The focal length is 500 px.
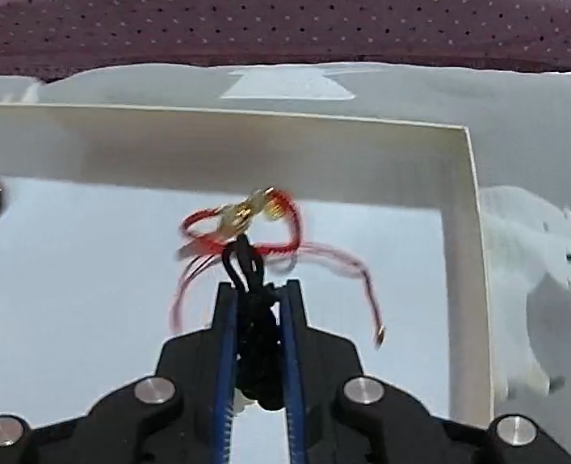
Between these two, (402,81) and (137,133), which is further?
(402,81)

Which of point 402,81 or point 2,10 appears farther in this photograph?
point 2,10

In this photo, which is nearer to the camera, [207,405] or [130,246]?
[207,405]

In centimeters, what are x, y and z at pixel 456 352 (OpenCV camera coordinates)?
(7.2, 5.3, 19.9)

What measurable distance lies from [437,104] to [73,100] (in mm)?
210

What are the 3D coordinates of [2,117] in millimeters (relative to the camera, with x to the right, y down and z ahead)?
(-149, -56, 226)

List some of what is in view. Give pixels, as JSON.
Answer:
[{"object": "black cord", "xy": [254, 338]}]

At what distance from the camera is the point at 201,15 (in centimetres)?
81.9

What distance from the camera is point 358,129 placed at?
0.217m

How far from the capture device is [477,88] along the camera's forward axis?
0.267 m

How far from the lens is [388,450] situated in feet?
0.228

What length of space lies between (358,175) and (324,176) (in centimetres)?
1.6

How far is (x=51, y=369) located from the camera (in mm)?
198

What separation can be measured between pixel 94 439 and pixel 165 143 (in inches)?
7.03

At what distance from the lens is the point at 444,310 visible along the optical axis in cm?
21.0

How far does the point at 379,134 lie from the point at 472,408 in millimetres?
124

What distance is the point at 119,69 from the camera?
0.943 feet

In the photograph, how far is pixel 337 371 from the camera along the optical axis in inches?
3.65
